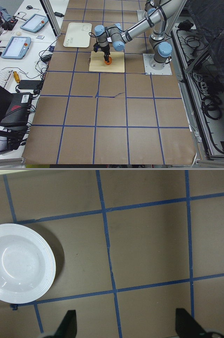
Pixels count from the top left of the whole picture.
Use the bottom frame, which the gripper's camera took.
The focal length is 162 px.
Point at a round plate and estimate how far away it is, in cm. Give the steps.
Location: (45, 264)
Endpoints: (27, 227), (27, 302)
Span in the image = 302 − 227 = 75 px
Real span ≈ 21.1 cm
Depth = focal length × real span / span in the image = 162 × 21.1 / 75 = 45.6 cm
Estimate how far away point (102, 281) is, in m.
0.489
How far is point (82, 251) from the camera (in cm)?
46.9
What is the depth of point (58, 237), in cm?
45.8
